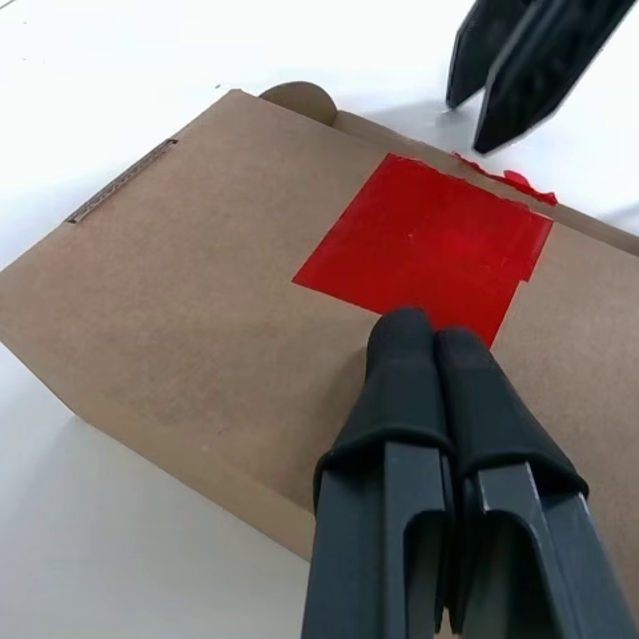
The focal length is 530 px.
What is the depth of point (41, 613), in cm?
12.7
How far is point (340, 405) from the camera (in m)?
0.10
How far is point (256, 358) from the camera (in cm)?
10.2
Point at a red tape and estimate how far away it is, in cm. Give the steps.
Location: (426, 245)
Edge pixels: (340, 215), (517, 288)
Span in pixels = sqrt((517 - 340)^2 + (288 - 215)^2) = 191 px
Actual span: about 4.6 cm
Depth = focal length * actual span / span in pixels = 530 * 4.6 / 191 = 12.8 cm
